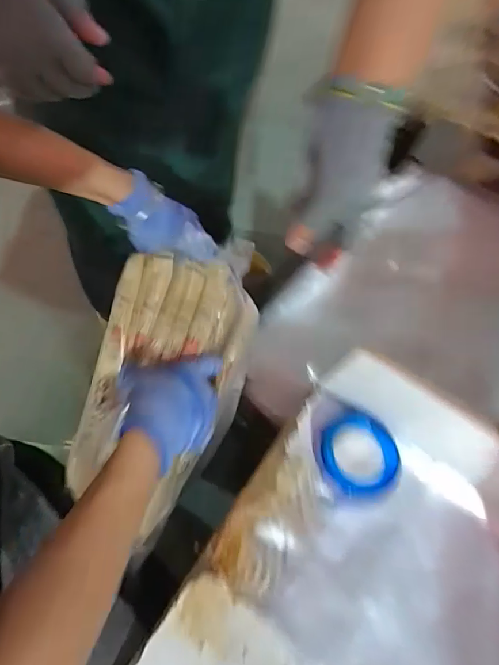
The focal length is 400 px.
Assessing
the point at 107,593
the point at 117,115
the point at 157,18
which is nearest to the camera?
the point at 107,593

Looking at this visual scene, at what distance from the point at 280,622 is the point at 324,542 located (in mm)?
71

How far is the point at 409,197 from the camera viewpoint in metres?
0.720

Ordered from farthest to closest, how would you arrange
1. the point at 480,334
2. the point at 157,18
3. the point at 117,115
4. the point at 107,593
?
the point at 480,334 → the point at 117,115 → the point at 157,18 → the point at 107,593

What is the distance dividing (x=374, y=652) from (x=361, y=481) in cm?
11.5

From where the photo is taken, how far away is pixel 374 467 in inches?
16.13

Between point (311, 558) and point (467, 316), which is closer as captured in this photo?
point (311, 558)

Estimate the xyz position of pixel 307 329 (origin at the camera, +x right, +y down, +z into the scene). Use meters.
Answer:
(0.073, -0.016, 0.636)

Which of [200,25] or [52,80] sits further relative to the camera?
[200,25]

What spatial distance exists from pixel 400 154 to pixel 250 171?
0.384 meters

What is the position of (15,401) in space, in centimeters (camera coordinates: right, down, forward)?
(-53.1, 14.7, 82.6)

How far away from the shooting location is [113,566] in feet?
0.843

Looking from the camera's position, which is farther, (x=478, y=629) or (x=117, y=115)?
(x=117, y=115)

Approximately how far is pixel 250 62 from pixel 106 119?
0.695ft

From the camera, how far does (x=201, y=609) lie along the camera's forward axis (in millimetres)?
362

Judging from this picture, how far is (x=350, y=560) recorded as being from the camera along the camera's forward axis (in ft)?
1.304

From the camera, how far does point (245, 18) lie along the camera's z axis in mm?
418

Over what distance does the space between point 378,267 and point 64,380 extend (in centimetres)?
68.7

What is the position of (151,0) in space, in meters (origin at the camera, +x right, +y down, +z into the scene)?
(-0.101, -0.340, 0.343)

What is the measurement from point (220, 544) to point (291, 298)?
1.274 ft

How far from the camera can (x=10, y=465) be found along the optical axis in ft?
1.335

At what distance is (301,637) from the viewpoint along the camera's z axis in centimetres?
36.8

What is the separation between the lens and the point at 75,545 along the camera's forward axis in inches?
9.89
